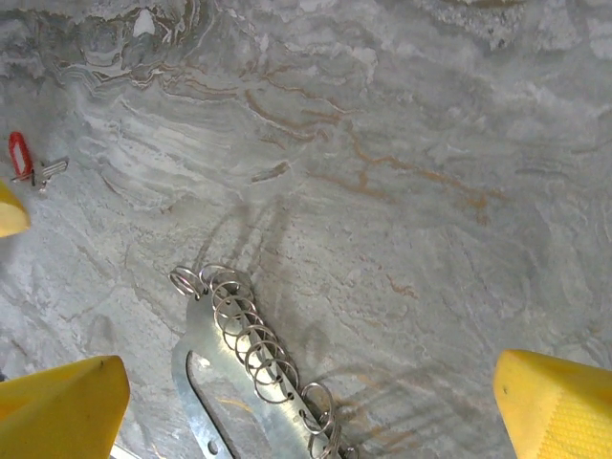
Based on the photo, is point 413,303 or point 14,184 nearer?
point 413,303

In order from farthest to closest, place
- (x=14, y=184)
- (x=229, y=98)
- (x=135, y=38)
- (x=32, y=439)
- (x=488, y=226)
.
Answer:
(x=14, y=184) > (x=135, y=38) > (x=229, y=98) > (x=488, y=226) > (x=32, y=439)

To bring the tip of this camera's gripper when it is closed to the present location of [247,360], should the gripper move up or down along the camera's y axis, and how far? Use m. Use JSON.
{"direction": "down", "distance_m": 0.034}

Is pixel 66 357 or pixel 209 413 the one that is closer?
pixel 209 413

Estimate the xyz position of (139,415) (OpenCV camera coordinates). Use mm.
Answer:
(-113, 125, 249)

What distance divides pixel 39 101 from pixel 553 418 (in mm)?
390

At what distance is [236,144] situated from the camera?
0.689ft

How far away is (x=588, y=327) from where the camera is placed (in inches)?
5.26

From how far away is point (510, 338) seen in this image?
145 millimetres

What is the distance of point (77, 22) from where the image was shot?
0.933 feet

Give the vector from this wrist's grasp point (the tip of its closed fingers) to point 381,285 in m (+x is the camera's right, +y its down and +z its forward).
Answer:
(0.033, -0.010, 0.077)

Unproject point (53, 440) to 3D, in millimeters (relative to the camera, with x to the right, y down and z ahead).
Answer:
(-47, 39, 69)

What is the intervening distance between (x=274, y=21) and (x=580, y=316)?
0.196m

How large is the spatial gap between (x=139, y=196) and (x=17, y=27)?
0.225 meters

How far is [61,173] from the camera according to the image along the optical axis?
29.4 centimetres

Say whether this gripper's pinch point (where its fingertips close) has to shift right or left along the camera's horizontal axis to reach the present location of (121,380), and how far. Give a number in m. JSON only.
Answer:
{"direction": "left", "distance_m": 0.048}

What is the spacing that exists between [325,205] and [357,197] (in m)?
0.017

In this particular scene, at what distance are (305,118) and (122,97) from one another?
0.149 meters

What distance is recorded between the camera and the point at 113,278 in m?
0.263

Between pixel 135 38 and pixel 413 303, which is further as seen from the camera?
pixel 135 38

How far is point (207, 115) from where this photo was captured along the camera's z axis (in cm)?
22.1

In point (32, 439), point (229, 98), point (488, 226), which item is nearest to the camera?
point (32, 439)

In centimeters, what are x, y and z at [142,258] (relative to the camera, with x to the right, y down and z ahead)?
(-10.9, 1.9, 24.7)

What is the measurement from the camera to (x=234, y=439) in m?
0.211

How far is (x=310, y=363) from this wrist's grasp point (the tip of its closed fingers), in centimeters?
10.0

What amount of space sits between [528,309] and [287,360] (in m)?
0.114

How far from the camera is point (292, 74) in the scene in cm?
19.3
